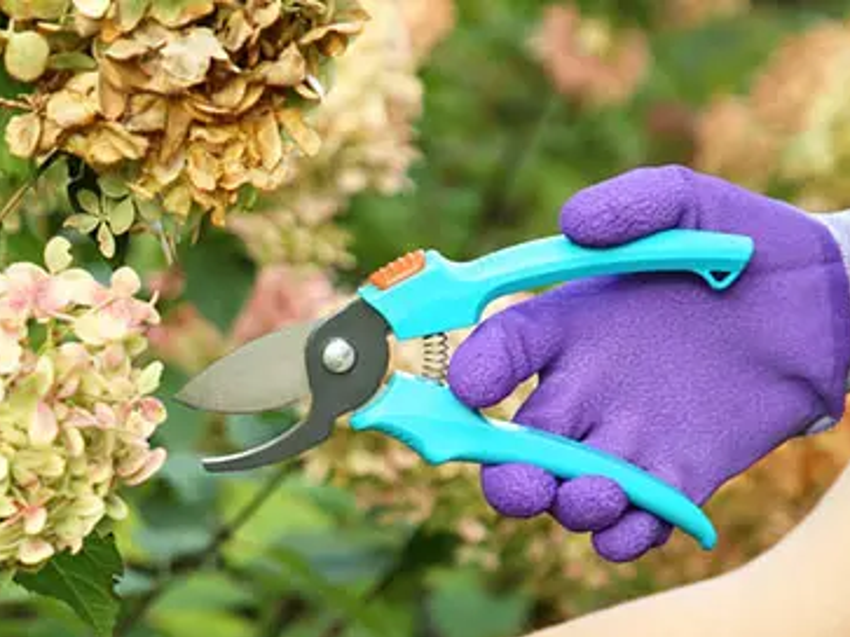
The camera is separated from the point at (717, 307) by 127 cm.
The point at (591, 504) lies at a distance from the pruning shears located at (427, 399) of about 8 cm.
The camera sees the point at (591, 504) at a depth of 120 cm.
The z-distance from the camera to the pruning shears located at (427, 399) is 120 cm.
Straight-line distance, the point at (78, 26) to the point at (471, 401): 24 cm.
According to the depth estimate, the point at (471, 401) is 121 cm from the camera.
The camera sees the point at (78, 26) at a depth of 110 cm.
